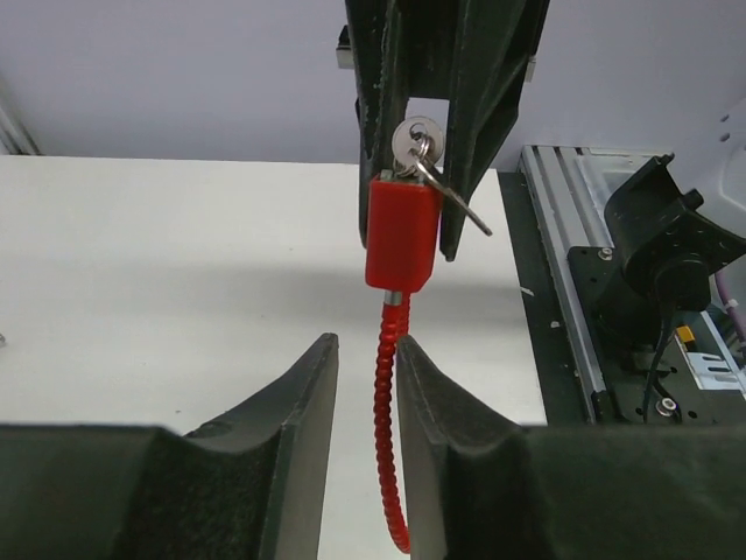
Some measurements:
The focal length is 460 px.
1. The red lock left of the gripper?
[a] Yes
[b] No
[b] No
2. Approach-axis distance from fingertips to the red lock, please.
1.0 cm
